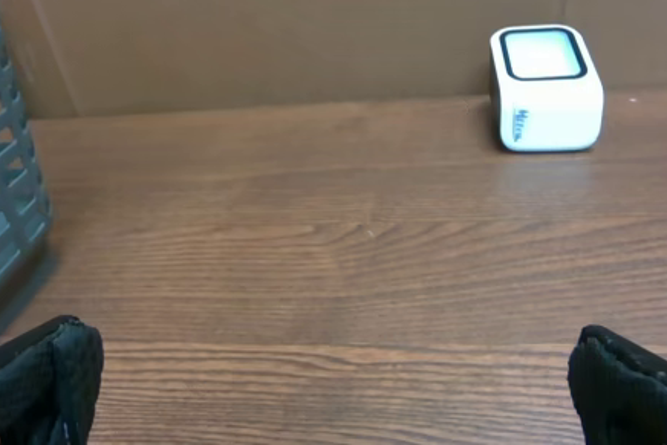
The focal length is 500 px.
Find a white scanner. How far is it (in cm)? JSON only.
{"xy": [545, 87], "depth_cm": 44.6}
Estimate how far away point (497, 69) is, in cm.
47.0
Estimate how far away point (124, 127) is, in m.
0.624
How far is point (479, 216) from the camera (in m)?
0.398
